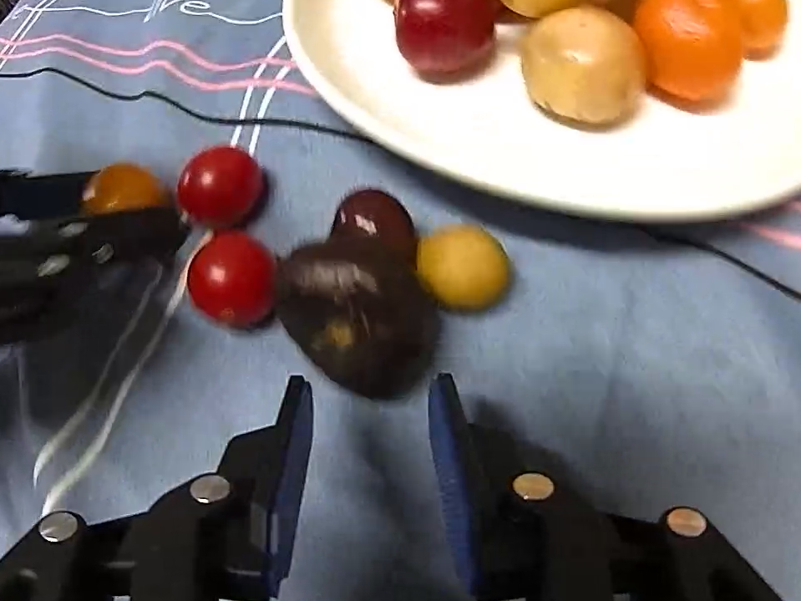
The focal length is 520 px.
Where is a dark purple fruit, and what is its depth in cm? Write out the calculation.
Location: (372, 215)
Edge pixels: (338, 206), (416, 235)
Span in pixels = √((416 − 338)² + (235 − 206)²) = 83 px
Actual span ≈ 2.5 cm
Distance = focal length × actual span / span in pixels = 520 × 2.5 / 83 = 15.7 cm
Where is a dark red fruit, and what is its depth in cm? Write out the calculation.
Location: (233, 271)
Edge pixels: (228, 325), (233, 231)
Span in pixels = √((233 − 228)² + (325 − 231)²) = 94 px
Actual span ≈ 3.0 cm
Distance = focal length × actual span / span in pixels = 520 × 3.0 / 94 = 16.6 cm
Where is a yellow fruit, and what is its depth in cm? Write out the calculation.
Location: (460, 260)
Edge pixels: (463, 224), (463, 310)
Span in pixels = 310 − 224 = 86 px
Actual span ≈ 2.5 cm
Distance = focal length × actual span / span in pixels = 520 × 2.5 / 86 = 15.1 cm
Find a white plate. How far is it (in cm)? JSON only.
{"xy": [789, 116], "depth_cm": 14.3}
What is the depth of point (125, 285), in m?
0.189
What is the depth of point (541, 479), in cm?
7.9
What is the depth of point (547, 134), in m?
0.170
